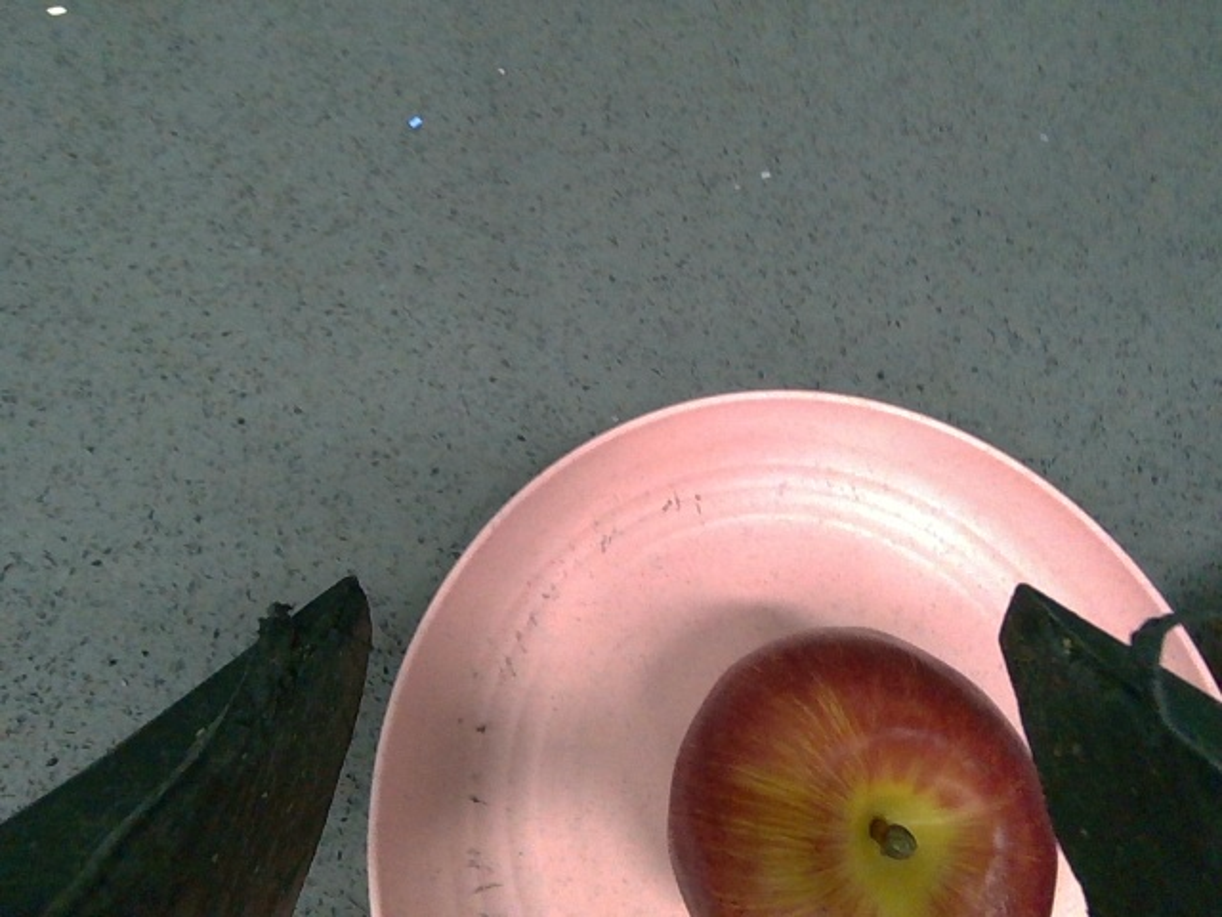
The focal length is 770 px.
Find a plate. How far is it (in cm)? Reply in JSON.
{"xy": [728, 524], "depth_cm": 23.2}
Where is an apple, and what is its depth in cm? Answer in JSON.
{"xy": [850, 782], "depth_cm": 14.3}
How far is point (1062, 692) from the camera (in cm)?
8.8
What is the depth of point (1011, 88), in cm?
34.0
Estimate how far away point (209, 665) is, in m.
0.217
